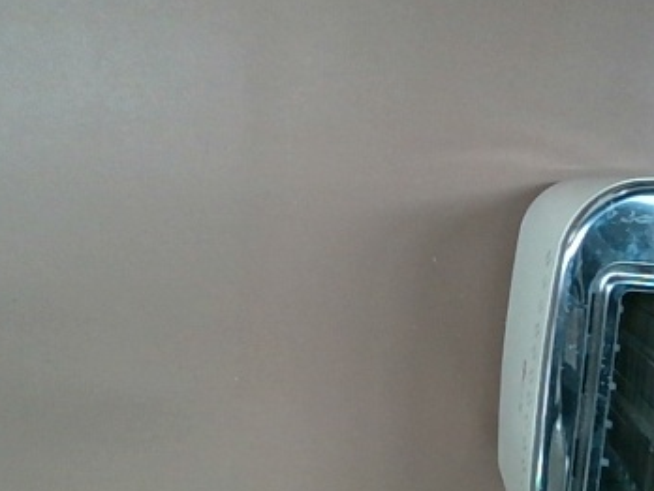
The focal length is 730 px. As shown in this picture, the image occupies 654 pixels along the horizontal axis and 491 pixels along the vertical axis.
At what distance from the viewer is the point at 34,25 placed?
1.818 feet

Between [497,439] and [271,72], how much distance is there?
0.318 meters

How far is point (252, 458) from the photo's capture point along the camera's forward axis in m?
0.563

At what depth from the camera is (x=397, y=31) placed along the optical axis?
0.522 metres

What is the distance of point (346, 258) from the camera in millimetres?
541

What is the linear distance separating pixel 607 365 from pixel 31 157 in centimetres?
43.2

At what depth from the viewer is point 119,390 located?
1.874 feet

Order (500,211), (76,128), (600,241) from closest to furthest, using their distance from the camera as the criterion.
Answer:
(600,241) < (500,211) < (76,128)

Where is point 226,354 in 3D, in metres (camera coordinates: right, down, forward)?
(-0.074, 0.083, 0.558)

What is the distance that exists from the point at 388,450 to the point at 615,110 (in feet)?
0.998

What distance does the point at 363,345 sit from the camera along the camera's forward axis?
0.545 metres

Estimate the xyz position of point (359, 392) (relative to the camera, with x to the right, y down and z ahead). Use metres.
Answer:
(0.025, 0.112, 0.549)

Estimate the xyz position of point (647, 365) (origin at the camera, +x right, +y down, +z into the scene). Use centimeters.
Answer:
(18.0, 6.7, 38.6)

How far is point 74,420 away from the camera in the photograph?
1.896 ft

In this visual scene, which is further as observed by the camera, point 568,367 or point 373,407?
point 373,407

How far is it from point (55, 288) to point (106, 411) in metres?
0.100

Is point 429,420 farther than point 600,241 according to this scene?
Yes

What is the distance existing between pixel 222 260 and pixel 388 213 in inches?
5.01

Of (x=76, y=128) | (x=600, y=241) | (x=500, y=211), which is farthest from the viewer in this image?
(x=76, y=128)

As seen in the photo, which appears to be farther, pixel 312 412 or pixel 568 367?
pixel 312 412

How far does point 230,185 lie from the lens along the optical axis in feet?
1.793

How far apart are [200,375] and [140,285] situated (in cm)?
8.1

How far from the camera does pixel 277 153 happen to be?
54.0 cm
